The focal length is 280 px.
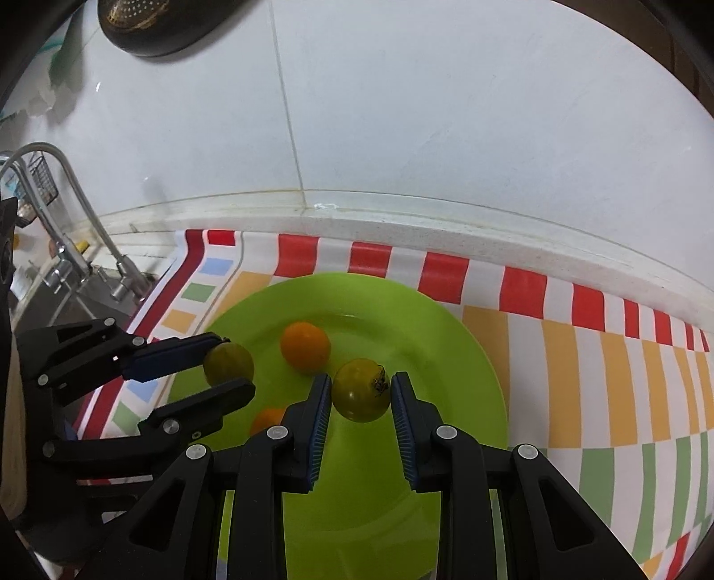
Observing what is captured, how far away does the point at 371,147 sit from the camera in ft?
0.60

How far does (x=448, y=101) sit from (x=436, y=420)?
18.7 cm

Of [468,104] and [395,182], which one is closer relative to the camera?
[468,104]

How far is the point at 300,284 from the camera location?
209 mm

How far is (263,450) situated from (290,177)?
22.0 centimetres

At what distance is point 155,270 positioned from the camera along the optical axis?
0.922 ft

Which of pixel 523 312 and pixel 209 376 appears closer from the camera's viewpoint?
pixel 209 376

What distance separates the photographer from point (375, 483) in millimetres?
130

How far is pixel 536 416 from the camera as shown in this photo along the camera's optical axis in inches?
5.80

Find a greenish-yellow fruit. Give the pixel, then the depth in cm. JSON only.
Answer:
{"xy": [362, 391], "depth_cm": 11.1}

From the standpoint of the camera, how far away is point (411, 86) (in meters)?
0.14

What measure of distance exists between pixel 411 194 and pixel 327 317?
0.388 feet

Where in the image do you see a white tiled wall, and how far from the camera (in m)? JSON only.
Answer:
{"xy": [446, 111], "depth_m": 0.145}

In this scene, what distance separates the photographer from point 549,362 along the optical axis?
0.17 meters

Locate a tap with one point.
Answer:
[80, 194]

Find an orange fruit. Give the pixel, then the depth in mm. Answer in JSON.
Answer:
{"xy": [305, 347], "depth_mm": 164}

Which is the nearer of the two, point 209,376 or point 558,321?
point 209,376

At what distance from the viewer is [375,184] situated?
0.21 m

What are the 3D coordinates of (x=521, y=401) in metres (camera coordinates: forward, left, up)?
(0.156, -0.109, -0.064)

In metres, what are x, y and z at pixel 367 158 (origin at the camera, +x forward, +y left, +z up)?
(0.190, -0.005, 0.115)

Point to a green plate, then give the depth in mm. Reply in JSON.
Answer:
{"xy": [446, 338], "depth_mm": 172}

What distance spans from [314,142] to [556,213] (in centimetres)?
20.6
